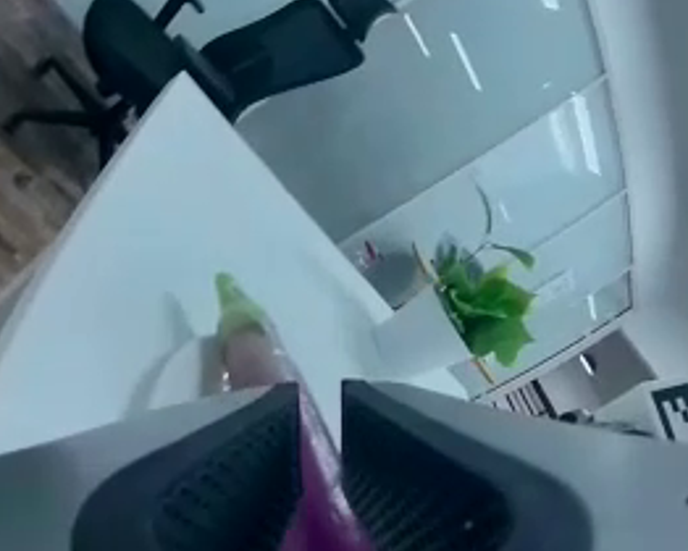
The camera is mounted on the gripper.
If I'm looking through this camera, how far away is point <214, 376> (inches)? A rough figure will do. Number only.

8

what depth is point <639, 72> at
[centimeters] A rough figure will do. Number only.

209

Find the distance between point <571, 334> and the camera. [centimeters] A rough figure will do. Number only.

409

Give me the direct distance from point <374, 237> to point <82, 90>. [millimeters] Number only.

1941

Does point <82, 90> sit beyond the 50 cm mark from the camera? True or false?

True.

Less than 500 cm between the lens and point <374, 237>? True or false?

True.

